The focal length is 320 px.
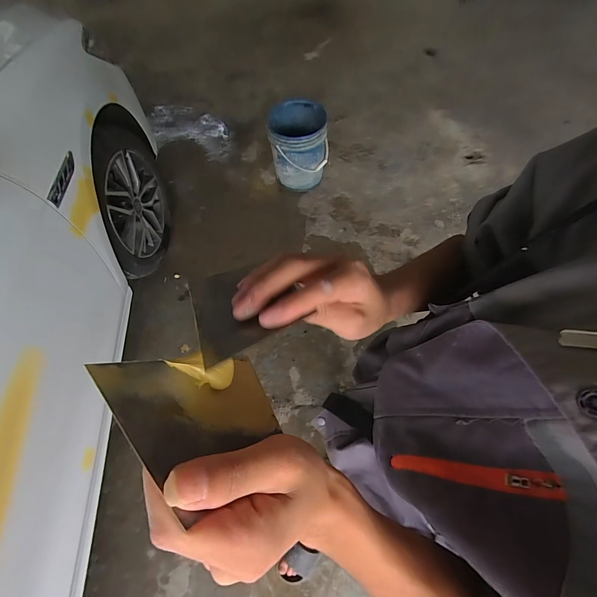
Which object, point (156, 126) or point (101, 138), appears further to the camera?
point (156, 126)

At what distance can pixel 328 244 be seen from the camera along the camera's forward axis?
65.24 inches

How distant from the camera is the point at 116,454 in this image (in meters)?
1.15

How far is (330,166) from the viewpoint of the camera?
5.879 ft

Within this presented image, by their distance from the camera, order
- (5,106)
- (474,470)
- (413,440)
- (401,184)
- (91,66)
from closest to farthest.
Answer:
(474,470), (413,440), (5,106), (91,66), (401,184)

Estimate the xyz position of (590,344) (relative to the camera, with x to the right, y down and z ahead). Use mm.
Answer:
(134, 21, 147)

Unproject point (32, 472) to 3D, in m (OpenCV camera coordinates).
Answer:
(-0.703, 0.458, 0.849)

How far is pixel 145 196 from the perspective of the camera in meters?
1.49

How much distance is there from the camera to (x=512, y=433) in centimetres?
21.5

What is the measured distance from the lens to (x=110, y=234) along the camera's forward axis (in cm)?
117.4

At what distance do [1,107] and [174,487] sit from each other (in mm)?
1121

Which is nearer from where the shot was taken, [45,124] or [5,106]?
[5,106]

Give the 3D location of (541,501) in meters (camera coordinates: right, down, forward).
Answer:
(0.152, 0.128, 0.202)

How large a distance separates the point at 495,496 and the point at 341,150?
1921 millimetres

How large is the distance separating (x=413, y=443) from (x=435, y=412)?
3.6 cm

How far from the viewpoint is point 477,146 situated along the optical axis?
1.79 m

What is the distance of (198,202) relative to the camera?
1766 millimetres

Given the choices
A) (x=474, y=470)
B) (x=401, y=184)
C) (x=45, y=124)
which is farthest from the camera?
(x=401, y=184)

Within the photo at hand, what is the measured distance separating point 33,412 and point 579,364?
1141mm

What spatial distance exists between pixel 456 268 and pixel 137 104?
68.45 inches

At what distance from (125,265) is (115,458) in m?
0.72

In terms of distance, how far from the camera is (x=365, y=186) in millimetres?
1751

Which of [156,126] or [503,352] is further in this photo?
[156,126]
